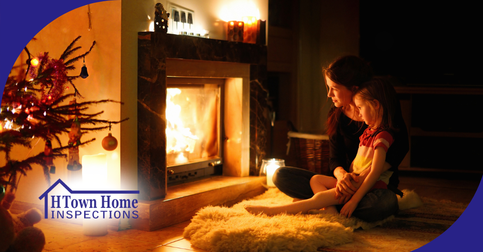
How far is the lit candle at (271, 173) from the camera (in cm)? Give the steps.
Endpoints: (273, 163), (268, 186)
Actual span ~ 14.8 cm
Apparent span = sqrt((273 - 268)**2 + (186 - 163)**2) = 24 px
Focal length ~ 450 px
Depth = focal length * actual span / apparent span = 450 * 14.8 / 24 = 277.5 cm
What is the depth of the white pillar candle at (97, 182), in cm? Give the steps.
Endpoints: (94, 154), (94, 236)
Actual span ~ 37.1 cm
Apparent span = 236 - 154 = 82 px
Depth = focal length * actual span / apparent span = 450 * 37.1 / 82 = 203.6 cm
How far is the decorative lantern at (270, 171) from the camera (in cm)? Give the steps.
Endpoints: (272, 158), (272, 187)
Actual span ~ 18.6 cm
Apparent span = 187 - 158 = 29 px
Depth = focal length * actual span / apparent span = 450 * 18.6 / 29 = 288.6 cm
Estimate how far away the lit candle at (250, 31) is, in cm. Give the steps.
Endpoints: (250, 16), (250, 43)
Actual span ~ 17.5 cm
Apparent span = 43 - 16 = 27 px
Depth = focal length * actual span / apparent span = 450 * 17.5 / 27 = 291.7 cm
